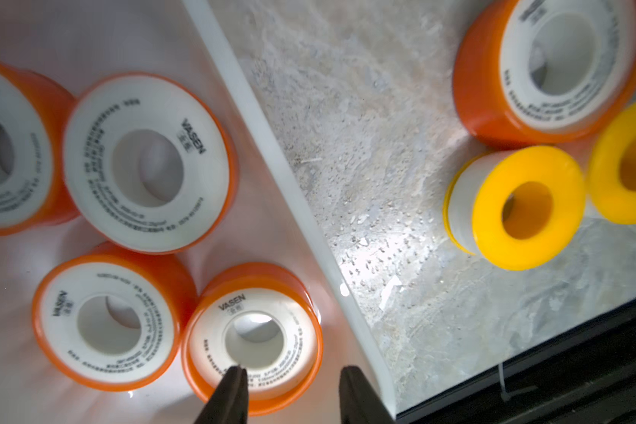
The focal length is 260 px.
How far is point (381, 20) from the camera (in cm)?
12.8
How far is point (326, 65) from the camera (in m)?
0.13
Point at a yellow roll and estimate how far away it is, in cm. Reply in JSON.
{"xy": [514, 198], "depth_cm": 13.7}
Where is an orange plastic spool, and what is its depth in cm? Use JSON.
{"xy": [3, 193], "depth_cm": 11.2}
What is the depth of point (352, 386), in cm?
8.1
